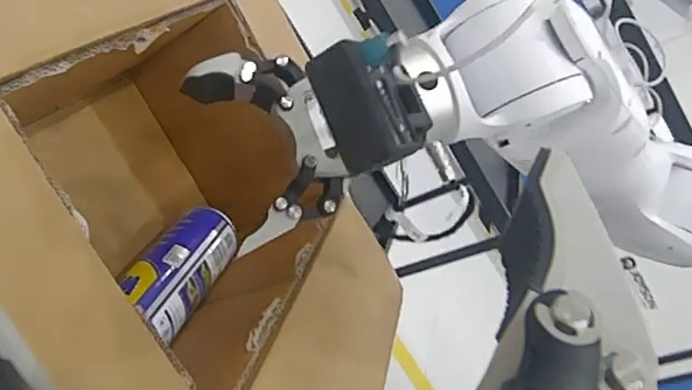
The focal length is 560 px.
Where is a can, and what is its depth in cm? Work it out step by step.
Pixel: (181, 265)
Endpoints: (150, 246), (209, 289)
Span in pixels = √((209 - 150)² + (289 - 246)²) = 73 px
Physical span ≈ 6.3 cm
Depth = focal length · physical span / span in pixels = 560 · 6.3 / 73 = 48.3 cm
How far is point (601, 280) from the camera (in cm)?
9.2
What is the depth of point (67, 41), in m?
0.34
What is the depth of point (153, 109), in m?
0.62
